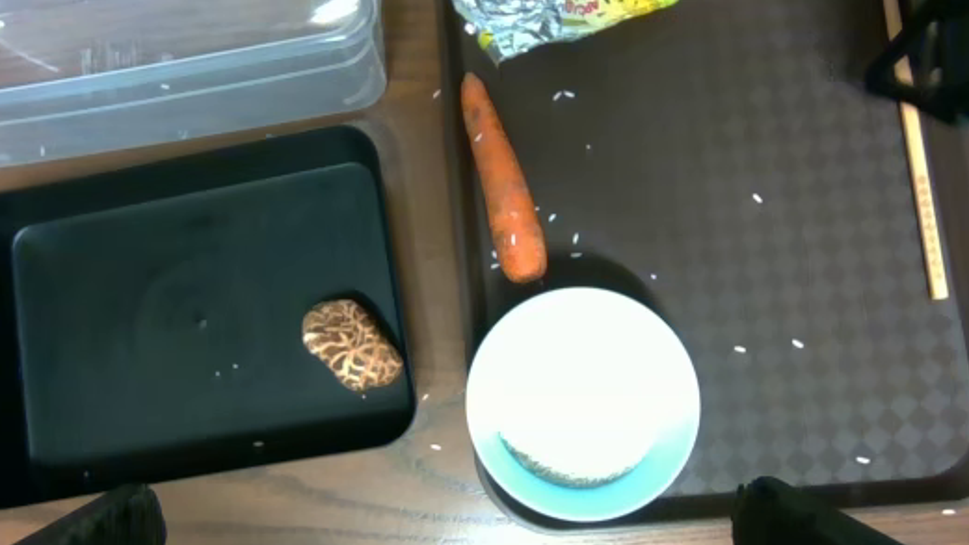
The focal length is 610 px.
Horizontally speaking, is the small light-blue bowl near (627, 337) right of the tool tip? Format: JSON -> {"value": true}
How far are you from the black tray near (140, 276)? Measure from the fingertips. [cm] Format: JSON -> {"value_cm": 35.7}
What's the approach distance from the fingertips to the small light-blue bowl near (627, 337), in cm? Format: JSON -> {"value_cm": 21.6}
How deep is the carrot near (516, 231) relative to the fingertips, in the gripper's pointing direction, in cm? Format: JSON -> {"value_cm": 25.6}
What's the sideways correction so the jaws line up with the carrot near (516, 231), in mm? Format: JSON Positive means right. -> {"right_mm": 38}
